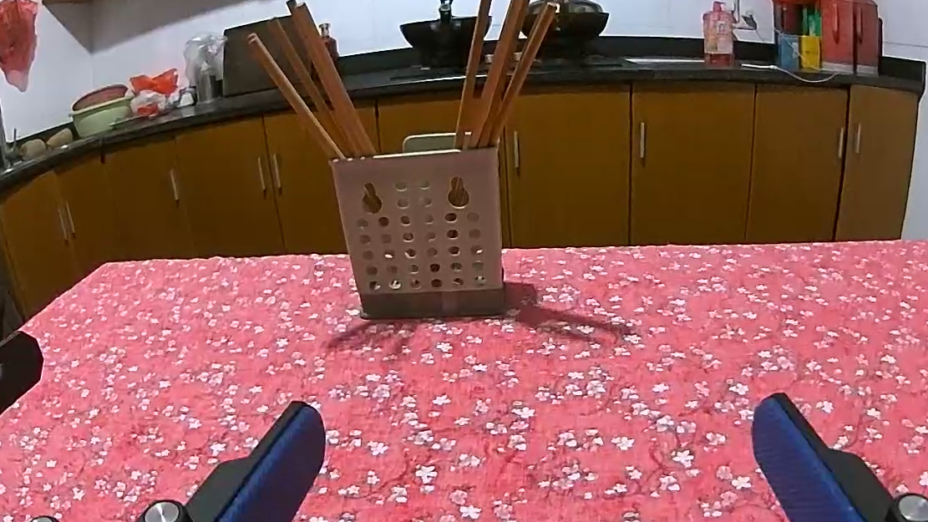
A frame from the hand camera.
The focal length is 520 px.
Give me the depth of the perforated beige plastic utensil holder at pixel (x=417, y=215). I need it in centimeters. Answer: I'd say 39.4 centimeters.
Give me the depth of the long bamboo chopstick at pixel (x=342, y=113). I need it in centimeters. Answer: I'd say 34.5 centimeters.
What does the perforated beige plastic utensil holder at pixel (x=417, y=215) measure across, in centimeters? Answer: Best guess: 12.8 centimeters.
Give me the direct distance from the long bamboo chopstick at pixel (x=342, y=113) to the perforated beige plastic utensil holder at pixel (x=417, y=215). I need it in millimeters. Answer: Estimated: 99 millimeters.
